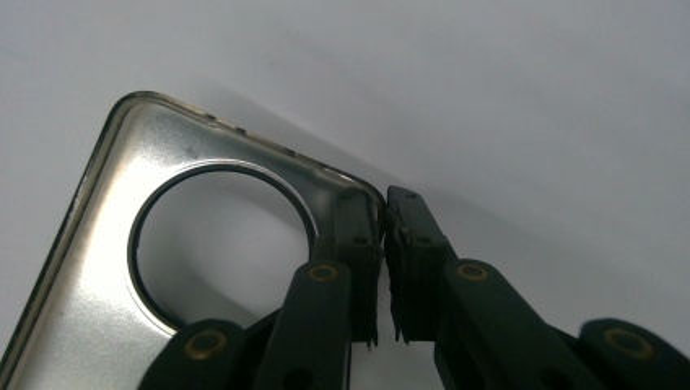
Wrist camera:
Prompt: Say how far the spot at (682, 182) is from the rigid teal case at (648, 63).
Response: I don't see a rigid teal case.

Prompt: Pick the nearer of the case at (104, 268) and the spot at (503, 283).
Response: The spot at (503, 283).

